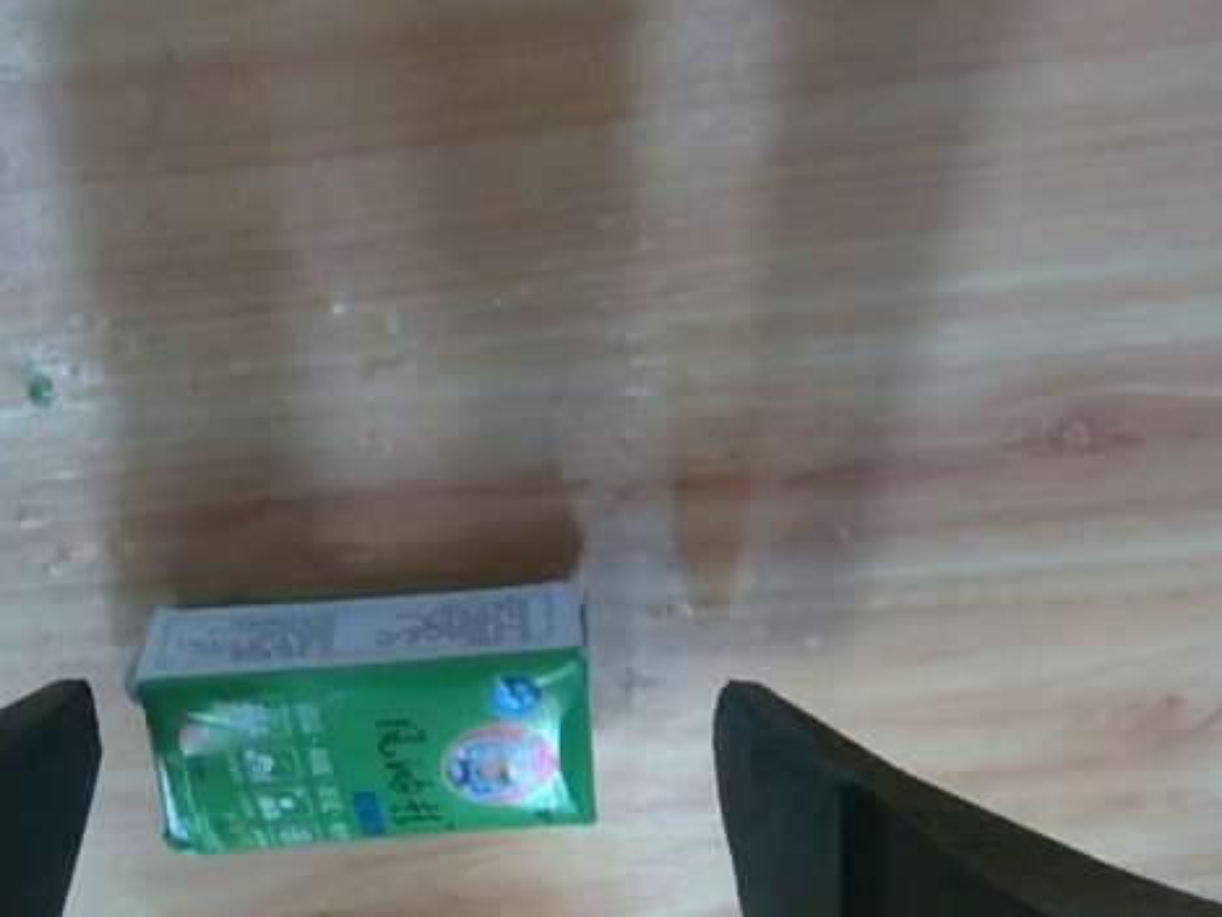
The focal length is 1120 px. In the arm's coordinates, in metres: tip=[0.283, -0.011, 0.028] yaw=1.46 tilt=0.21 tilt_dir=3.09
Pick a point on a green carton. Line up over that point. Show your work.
Green carton: pixel (371, 746)
Where the gripper would land: (404, 703)
Error right in the picture ≈ -0.004 m
Error up in the picture ≈ 0.001 m
Picture right, in the arm's axes = (cos(yaw), sin(yaw)) = (cos(1.46), sin(1.46)) = (0.111, 0.994)
Picture up, in the arm's axes = (-sin(yaw), cos(yaw)) = (-0.994, 0.111)
Move = error right × picture right + error up × picture up = -0.004 × (0.111, 0.994) + 0.001 × (-0.994, 0.111) = (-0.001, -0.004) m
New position = tip + move = (0.283, -0.011) + (-0.001, -0.004) = (0.282, -0.015) m
Length of the move = √((-0.001)² + (-0.004)²) = 0.004 m
Already lined up (within 0.02 m)? 0.004 < 0.02, so yes
